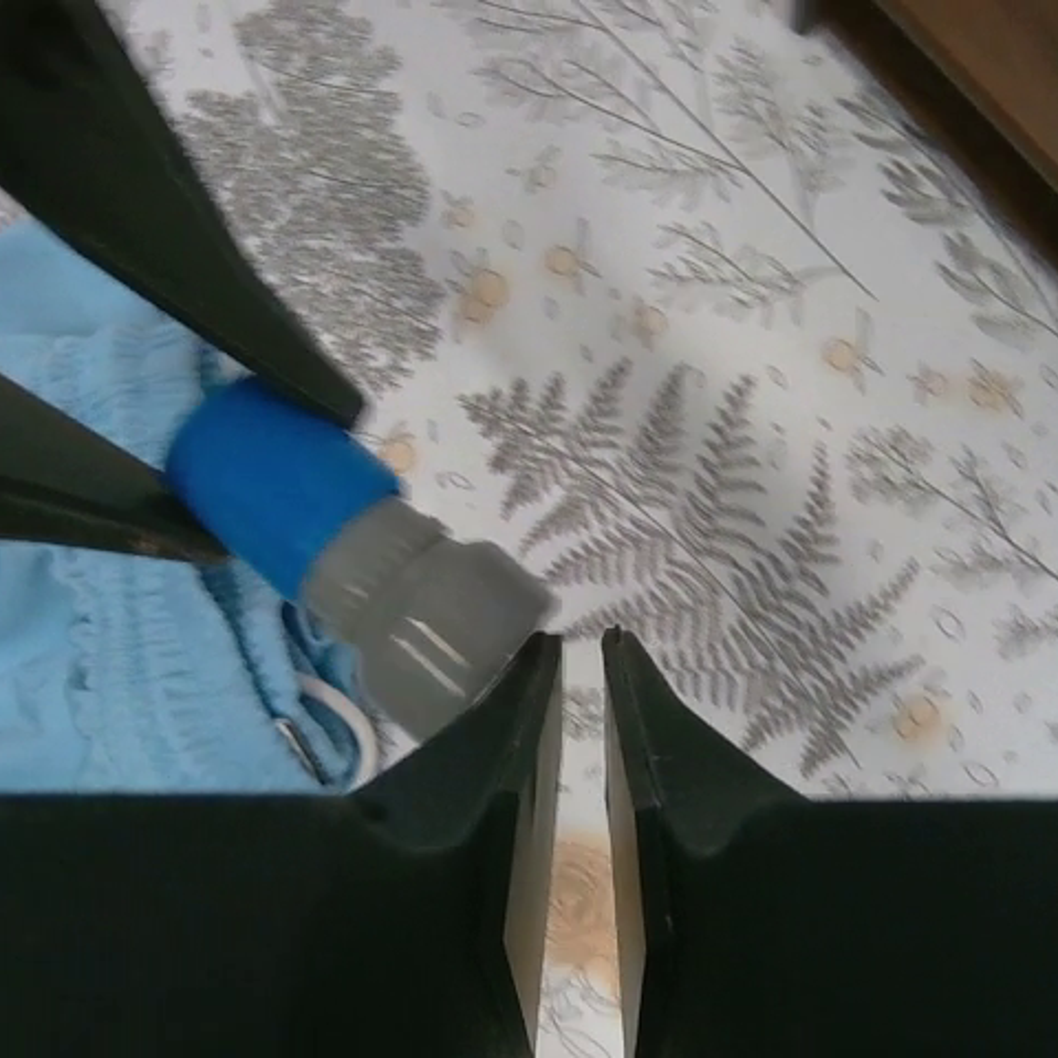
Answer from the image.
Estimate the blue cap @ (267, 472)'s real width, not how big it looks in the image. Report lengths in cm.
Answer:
3.0 centimeters.
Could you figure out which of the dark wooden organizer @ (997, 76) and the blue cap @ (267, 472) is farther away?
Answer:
The dark wooden organizer.
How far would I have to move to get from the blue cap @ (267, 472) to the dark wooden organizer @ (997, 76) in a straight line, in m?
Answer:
0.184 meters.
